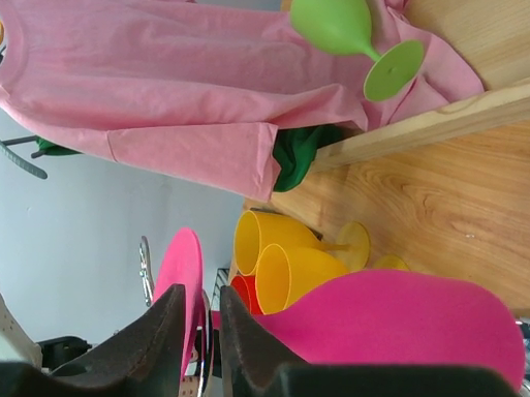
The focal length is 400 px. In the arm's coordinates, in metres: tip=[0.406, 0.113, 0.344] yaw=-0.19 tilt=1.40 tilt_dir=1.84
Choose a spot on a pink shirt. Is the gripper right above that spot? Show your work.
Pink shirt: pixel (165, 84)
Spot straight below the gripper: (201, 294)
Offset right in the image ≈ -0.250 m
Offset up in the image ≈ 0.252 m
Image right, in the arm's axes = (cos(yaw), sin(yaw)) = (cos(-0.19), sin(-0.19)) = (0.982, -0.189)
Image up, in the arm's axes = (-sin(yaw), cos(yaw)) = (0.189, 0.982)
Move = offset right * image right + offset up * image up = -0.250 * (0.982, -0.189) + 0.252 * (0.189, 0.982) = (-0.198, 0.295) m
Target = tip + move = (0.406, 0.113) + (-0.198, 0.295) = (0.208, 0.408) m
Length of the move = sqrt((-0.198)^2 + 0.295^2) = 0.355 m
Lined up (within 0.02 m)? 0.355 >= 0.02, so no
